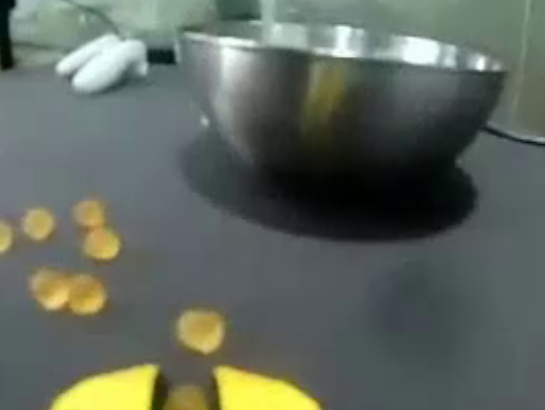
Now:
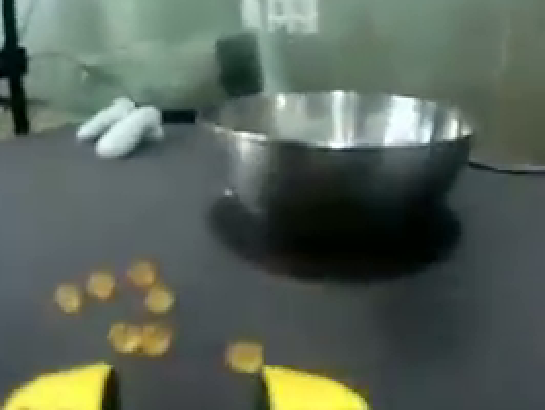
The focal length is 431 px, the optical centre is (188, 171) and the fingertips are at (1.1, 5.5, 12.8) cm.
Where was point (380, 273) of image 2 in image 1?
[375, 236]
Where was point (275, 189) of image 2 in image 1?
[261, 115]
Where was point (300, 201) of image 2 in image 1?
[289, 133]
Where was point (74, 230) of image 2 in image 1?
[28, 164]
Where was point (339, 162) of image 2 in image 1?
[341, 82]
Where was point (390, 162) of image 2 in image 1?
[403, 89]
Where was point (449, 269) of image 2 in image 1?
[454, 238]
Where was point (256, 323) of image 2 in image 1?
[220, 282]
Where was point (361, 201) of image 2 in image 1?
[363, 138]
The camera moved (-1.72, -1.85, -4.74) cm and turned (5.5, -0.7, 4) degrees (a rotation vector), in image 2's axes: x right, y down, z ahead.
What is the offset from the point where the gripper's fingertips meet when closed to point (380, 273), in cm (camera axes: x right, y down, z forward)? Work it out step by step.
Same point in image 1: (375, 236)
Lens distortion: too large to triangulate
Depth ≈ 25.2 cm
Right of the camera ≈ 12.3 cm
Down from the camera ≈ 6.6 cm
From the fingertips = (right, down, depth) - fingertips = (12.3, 6.6, 25.2) - (1.1, 5.5, 12.8) = (11.2, 1.1, 12.4) cm
Between the fingers? no
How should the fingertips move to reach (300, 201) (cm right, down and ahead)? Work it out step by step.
Same point in image 1: (289, 133)
Lens distortion: small
Corrected for the turn = (289, 133) rotated by (-5.5, 0.7, -4) degrees = (293, 167)
Shift in y = 167 - 201 = -34 px
Pixels from centre = 167 - 171 = -4 px
Depth = (focal length * move down - pixels from centre * move ahead) / shift = (431 * (-1.85) - (-4) * (-4.74)) / (-34) = (-797.35 - 18.96) / (-34) = -816.31 / (-34) = 24.0 cm
Right of the camera ≈ 6.4 cm
Down from the camera ≈ 1.8 cm
From the fingertips = (right, down, depth) - fingertips = (6.4, 1.8, 24.0) - (1.1, 5.5, 12.8) = (5.3, -3.7, 11.2) cm
Between the fingers? no
